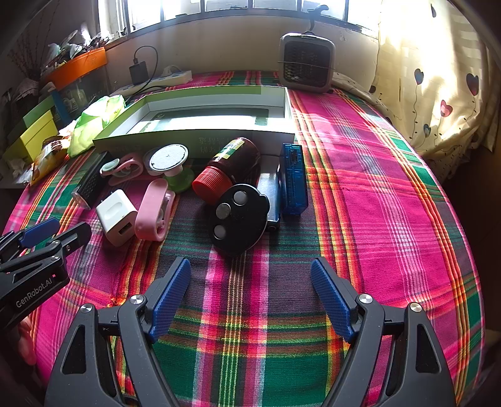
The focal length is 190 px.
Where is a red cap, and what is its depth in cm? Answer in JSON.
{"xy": [213, 182], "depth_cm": 13.3}
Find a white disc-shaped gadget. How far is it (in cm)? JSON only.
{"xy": [167, 160], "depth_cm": 14.1}
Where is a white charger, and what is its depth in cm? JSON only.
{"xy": [117, 213], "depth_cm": 12.3}
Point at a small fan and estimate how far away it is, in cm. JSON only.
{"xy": [307, 62], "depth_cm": 29.5}
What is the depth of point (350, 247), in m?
0.127
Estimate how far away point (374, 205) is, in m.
0.151
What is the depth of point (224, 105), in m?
0.270
